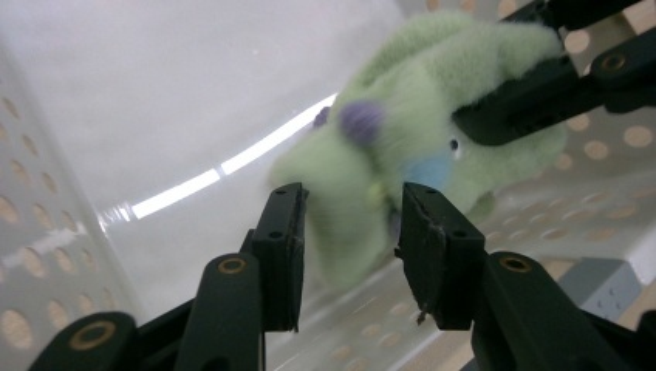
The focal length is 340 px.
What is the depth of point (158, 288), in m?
0.137
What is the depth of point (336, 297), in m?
0.161
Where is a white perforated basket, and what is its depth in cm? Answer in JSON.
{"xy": [150, 87], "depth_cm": 15.3}
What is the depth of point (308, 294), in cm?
15.8
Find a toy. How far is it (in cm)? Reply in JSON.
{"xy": [389, 142], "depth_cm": 11.7}
